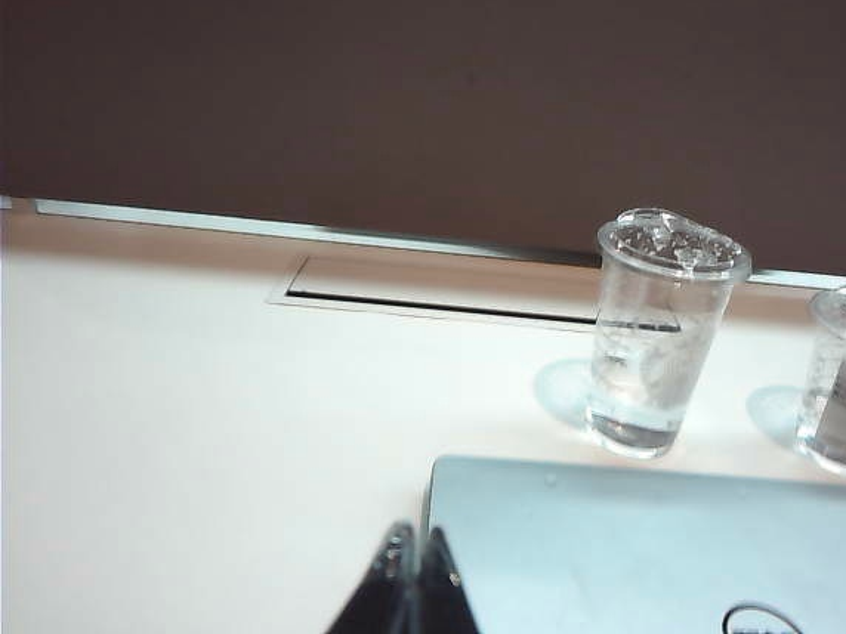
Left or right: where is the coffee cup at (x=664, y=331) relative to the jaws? I'd say right.
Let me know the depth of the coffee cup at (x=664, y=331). I'd say 16.3 inches.
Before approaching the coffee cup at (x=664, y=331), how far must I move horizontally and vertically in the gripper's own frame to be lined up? You'd move 4.6 inches to the right and 5.8 inches down.
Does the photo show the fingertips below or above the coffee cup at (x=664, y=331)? In the photo, the fingertips are below the coffee cup at (x=664, y=331).
